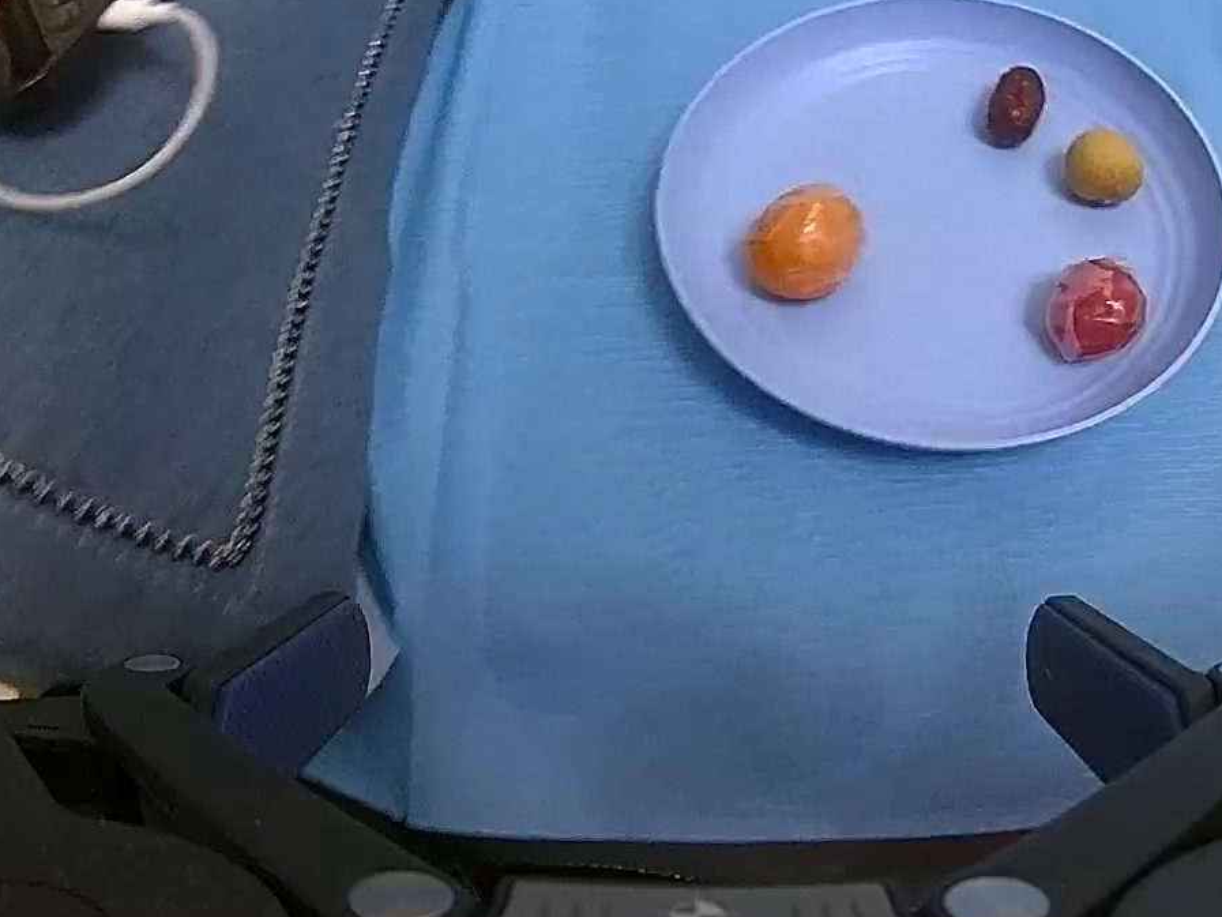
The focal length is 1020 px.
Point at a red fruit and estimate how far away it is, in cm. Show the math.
Pixel: (1093, 308)
Opposite edges: (1086, 261), (1103, 359)
Size in the image = sqrt((1103 - 1086)^2 + (359 - 261)^2) = 99 px
Real size: about 3.1 cm
Distance = focal length * real size / size in the image = 1020 * 3.1 / 99 = 31.9 cm
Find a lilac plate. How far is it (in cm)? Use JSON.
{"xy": [872, 390], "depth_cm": 31.8}
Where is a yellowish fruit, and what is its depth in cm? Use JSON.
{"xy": [1104, 165], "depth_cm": 32.9}
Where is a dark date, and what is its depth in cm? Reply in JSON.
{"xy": [1011, 104], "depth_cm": 34.9}
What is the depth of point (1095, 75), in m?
0.355
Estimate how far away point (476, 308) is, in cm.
35.1
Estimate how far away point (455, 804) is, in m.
0.271
